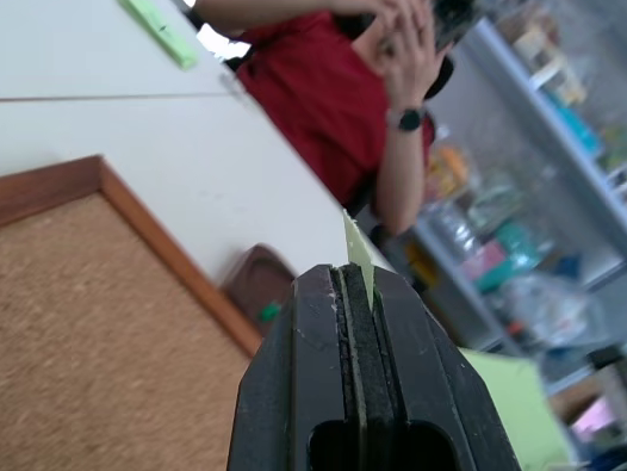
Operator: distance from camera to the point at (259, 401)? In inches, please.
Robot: about 2.4 in
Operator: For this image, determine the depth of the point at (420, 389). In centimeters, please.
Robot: about 6.0 cm
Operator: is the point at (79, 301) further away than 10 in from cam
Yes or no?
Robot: no
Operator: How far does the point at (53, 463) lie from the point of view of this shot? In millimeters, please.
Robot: about 128 mm
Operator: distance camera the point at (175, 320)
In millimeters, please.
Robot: about 205 mm
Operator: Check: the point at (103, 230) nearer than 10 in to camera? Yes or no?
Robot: yes
